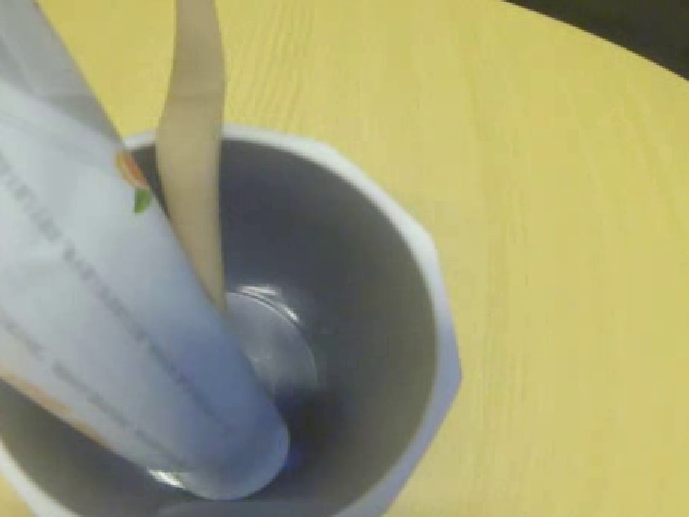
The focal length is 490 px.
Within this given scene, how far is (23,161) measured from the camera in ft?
0.138

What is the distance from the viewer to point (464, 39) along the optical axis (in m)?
0.284

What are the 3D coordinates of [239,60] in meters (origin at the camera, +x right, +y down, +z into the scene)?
(-0.050, -0.118, 0.228)

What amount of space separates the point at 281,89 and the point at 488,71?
137 millimetres

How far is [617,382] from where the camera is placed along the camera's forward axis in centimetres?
19.4

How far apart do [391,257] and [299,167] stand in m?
0.024

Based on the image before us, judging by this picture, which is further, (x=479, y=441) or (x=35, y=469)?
(x=479, y=441)

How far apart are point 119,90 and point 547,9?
0.400 meters

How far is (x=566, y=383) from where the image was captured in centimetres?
18.8

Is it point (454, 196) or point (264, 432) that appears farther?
point (454, 196)

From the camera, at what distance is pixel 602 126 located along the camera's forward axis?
276mm

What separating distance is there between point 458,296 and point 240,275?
9.8cm

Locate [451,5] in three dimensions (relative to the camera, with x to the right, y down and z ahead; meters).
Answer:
(0.091, -0.207, 0.305)

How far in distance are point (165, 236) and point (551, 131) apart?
259 millimetres

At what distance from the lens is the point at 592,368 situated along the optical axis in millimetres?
194

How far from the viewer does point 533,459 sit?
17.0cm

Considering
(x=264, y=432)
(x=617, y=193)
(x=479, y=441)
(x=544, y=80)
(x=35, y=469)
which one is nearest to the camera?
(x=35, y=469)

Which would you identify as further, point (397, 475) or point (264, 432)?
point (264, 432)

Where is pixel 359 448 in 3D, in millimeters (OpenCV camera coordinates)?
(4, 39, 82)

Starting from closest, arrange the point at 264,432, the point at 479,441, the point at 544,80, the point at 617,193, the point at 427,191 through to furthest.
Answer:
1. the point at 264,432
2. the point at 479,441
3. the point at 427,191
4. the point at 617,193
5. the point at 544,80

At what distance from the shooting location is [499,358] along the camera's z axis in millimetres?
186

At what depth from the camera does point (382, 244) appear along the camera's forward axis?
0.083 metres

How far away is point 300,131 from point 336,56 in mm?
70
